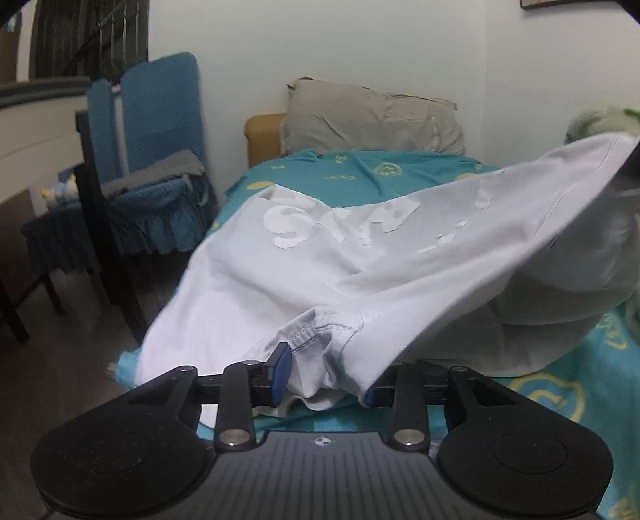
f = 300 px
pixel (310, 167) camera range = 81.7 centimeters
sensor-to-pixel (171, 424) distance = 5.9 centimeters
farther target (pixel (133, 165), pixel (321, 171)) = pixel (133, 165)
sensor-to-pixel (493, 414) distance = 6.3 centimeters
pixel (177, 87) distance from lens = 91.8 centimeters
